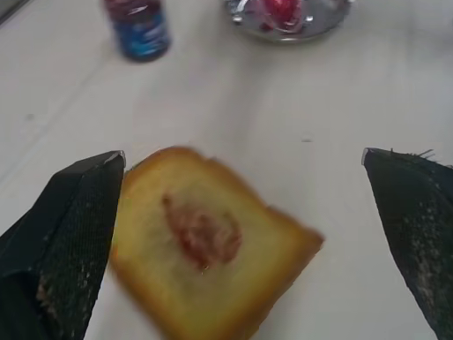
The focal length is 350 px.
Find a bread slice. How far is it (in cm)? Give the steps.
Position in the image: (209, 244)
Edges: (149, 314), (243, 182)
Span in the image = √((243 - 149)² + (314 - 182)²) = 162 px
Actual span ≈ 10.3 cm
Distance from the camera = focal length × actual span / span in the image = 350 × 10.3 / 162 = 22.3 cm
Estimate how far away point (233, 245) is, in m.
0.222
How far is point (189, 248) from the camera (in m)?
0.222
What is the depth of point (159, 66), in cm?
35.6
